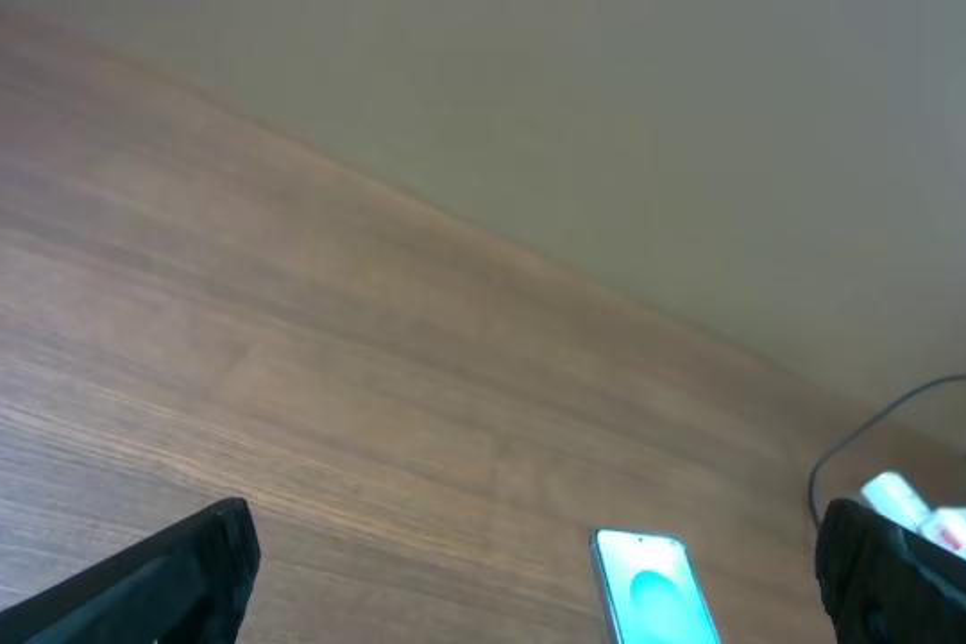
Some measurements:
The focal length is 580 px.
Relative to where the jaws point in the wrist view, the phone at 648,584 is 21 centimeters down.
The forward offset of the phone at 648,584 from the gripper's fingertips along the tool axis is 17 centimeters.
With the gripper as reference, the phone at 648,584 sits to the right.
